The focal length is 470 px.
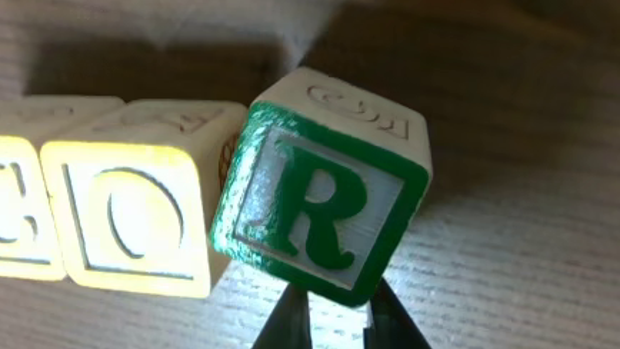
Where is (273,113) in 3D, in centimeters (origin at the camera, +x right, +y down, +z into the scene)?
(-0.6, -0.9, 7.2)

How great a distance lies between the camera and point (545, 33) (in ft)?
0.28

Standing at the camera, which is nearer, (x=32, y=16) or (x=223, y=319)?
(x=32, y=16)

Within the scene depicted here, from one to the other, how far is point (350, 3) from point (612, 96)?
0.06m

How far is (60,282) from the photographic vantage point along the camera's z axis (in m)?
0.14

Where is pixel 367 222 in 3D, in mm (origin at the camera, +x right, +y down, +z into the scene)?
(9, 7, 74)

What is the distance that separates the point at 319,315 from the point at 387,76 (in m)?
0.06

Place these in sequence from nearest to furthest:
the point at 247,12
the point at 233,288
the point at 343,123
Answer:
the point at 343,123
the point at 247,12
the point at 233,288

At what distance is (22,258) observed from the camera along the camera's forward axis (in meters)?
0.09

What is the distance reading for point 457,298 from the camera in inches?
4.41

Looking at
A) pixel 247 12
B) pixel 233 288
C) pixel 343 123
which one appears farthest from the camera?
pixel 233 288

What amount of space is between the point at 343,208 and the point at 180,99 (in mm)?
53

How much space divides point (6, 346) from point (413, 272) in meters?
0.13

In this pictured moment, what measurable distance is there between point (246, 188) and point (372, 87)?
0.04m

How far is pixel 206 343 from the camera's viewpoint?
0.13 metres

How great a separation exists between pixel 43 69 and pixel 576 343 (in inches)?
5.63

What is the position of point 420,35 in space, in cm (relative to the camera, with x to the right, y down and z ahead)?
(2.2, -2.8, 9.1)

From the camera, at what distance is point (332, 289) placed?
79 mm

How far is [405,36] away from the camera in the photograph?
92mm

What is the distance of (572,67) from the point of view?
0.287 feet

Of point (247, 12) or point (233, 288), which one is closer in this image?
point (247, 12)

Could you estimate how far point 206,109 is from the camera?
9.9 centimetres

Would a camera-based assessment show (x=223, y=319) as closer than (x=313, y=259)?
No
